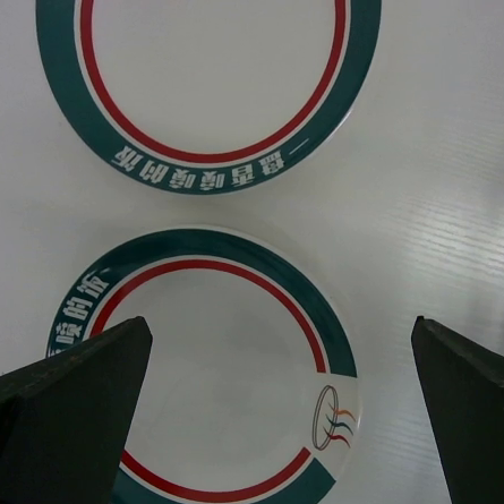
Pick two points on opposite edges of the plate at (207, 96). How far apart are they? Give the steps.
Real size ≈ 18.2 cm
Edge pixels: (54, 96), (355, 96)
Size in the image = 355 - 54 = 301 px
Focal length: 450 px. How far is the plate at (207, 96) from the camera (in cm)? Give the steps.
Distance from the camera = focal length * real size / size in the image = 450 * 18.2 / 301 = 27.2 cm
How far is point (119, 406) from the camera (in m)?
0.123
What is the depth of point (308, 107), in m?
0.257
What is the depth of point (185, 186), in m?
0.267
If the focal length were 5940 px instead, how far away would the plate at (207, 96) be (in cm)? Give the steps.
Distance from the camera = focal length * real size / size in the image = 5940 * 18.2 / 301 = 359.2 cm
